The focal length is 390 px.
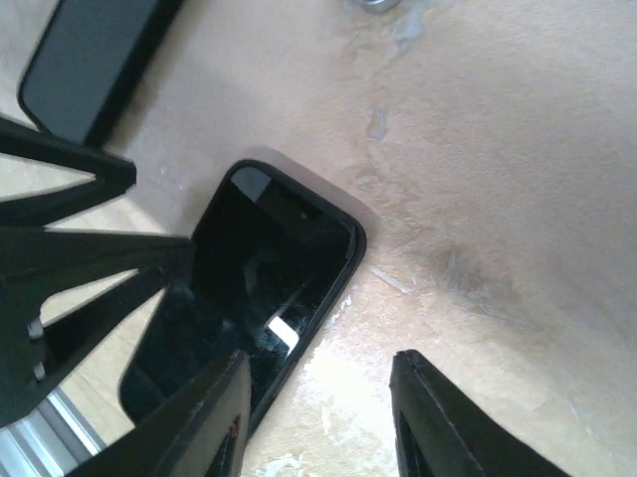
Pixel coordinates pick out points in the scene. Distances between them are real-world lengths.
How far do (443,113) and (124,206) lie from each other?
0.176 metres

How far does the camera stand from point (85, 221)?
233mm

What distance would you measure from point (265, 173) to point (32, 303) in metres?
0.100

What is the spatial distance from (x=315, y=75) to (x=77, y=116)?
5.59 inches

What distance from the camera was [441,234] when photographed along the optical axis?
15.7 cm

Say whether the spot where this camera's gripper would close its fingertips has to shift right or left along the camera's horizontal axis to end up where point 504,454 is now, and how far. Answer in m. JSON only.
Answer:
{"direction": "right", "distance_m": 0.025}

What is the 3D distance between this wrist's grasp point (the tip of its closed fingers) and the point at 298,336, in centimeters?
7.4

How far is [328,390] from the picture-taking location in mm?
174

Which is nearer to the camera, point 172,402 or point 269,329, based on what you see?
point 172,402

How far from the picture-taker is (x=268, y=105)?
188 millimetres

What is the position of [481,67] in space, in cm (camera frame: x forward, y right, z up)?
(15.3, 6.4, 6.7)

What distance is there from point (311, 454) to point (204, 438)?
12.5cm

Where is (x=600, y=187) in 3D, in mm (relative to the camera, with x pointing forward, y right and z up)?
(137, 101, 18)

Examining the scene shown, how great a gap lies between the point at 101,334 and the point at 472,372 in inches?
5.53

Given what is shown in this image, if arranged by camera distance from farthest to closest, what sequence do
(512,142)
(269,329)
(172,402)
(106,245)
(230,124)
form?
1. (230,124)
2. (269,329)
3. (512,142)
4. (106,245)
5. (172,402)

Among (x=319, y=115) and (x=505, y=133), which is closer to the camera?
(x=505, y=133)

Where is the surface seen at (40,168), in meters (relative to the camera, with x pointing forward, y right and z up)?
(0.248, -0.180, 0.044)

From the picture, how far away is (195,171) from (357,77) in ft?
0.311

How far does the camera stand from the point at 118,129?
0.224m

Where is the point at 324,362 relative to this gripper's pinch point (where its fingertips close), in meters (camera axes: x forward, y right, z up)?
(0.079, 0.002, -0.023)

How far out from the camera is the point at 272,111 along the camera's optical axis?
18.7 centimetres

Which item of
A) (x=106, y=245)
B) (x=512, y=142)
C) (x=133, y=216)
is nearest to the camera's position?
(x=106, y=245)

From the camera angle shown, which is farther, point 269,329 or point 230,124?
point 230,124

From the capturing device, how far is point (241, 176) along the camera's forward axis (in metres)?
0.179

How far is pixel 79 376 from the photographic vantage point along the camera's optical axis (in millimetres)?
232

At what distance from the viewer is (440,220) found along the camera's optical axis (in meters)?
0.158

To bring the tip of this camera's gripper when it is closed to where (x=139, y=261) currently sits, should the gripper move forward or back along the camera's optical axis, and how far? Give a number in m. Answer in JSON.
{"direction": "forward", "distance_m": 0.041}
